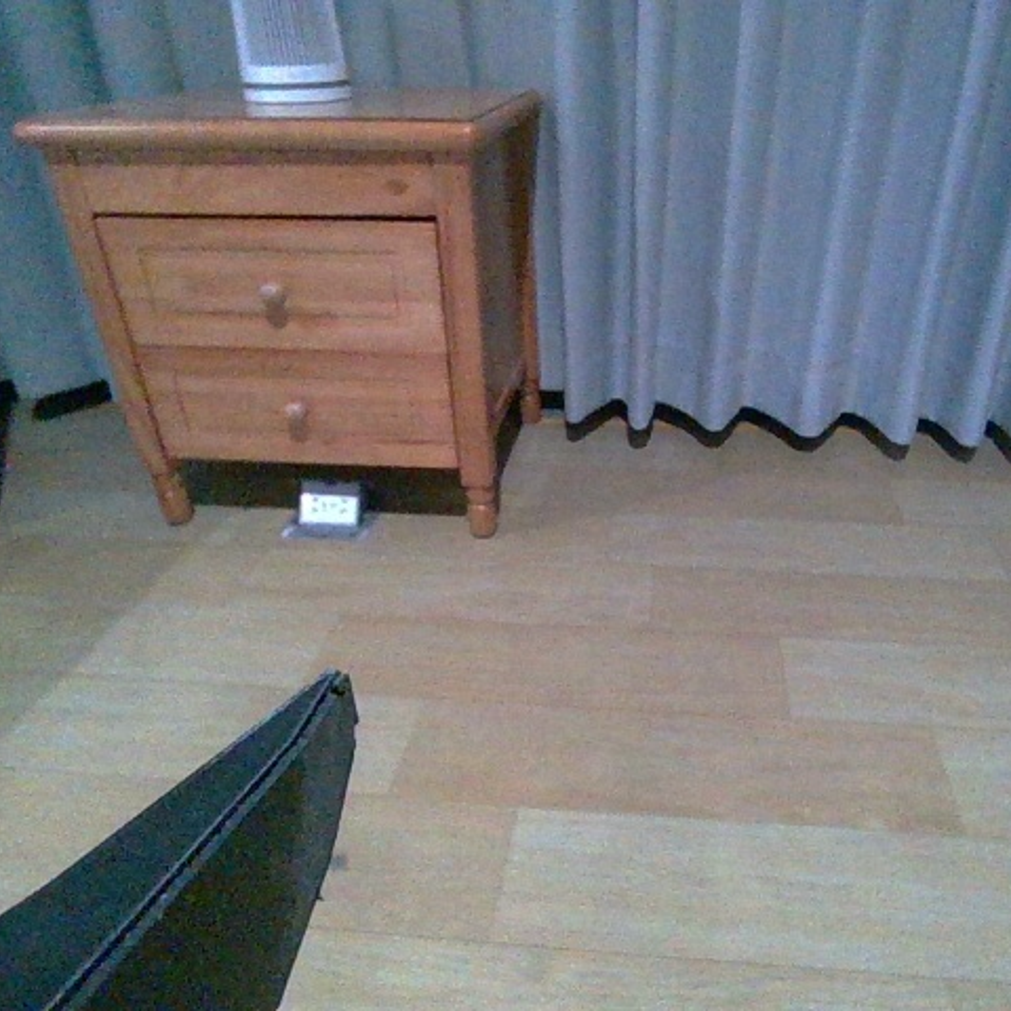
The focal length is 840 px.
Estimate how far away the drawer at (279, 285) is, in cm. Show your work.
Physical size ≈ 36.3 cm
Edge pixels: (115, 282), (440, 288)
Apparent size = √((440 - 115)² + (288 - 282)²) = 325 px
Distance from the camera = focal length · physical size / apparent size = 840 · 36.3 / 325 = 93.8 cm
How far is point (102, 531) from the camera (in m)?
1.118
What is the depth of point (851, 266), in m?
1.179
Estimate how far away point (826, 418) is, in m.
1.303
